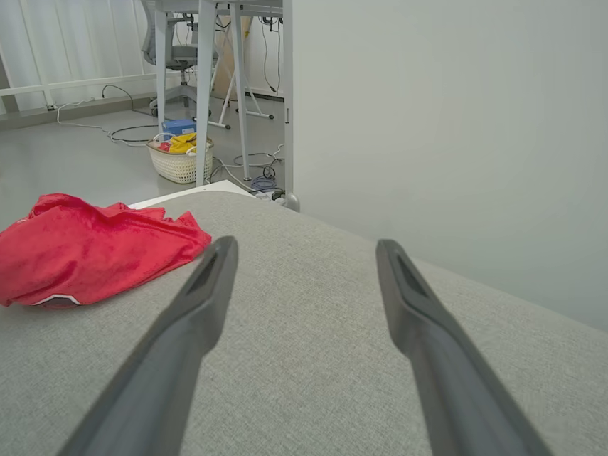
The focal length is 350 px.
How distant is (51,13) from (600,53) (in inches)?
125.52

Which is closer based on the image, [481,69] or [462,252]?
[481,69]

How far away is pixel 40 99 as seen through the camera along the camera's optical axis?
2464 millimetres

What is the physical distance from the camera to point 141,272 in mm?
374

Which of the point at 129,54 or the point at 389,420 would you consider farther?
the point at 129,54

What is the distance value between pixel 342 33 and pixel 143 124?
7.313 feet

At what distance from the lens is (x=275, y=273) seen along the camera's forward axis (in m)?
0.40

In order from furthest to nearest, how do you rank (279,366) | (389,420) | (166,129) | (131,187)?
(166,129) → (131,187) → (279,366) → (389,420)

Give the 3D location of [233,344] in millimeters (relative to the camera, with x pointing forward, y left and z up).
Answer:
(309, 62, -103)

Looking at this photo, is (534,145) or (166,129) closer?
(534,145)

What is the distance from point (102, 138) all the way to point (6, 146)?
0.57 m

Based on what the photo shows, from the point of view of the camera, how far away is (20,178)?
1.60m

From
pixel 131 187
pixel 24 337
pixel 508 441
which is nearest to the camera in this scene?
pixel 508 441

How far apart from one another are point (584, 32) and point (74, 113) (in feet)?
10.23

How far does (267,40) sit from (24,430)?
3.00 meters

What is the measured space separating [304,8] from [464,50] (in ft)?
1.06

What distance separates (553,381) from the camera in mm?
283

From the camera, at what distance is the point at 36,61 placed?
92.04 inches

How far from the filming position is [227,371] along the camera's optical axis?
0.935 ft

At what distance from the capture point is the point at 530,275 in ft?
1.86

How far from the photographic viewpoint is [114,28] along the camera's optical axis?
2.67m

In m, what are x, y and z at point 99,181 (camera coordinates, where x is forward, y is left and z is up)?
(1.546, 0.934, 0.210)

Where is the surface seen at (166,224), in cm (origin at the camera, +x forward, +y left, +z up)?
(41.6, 16.7, 0.4)
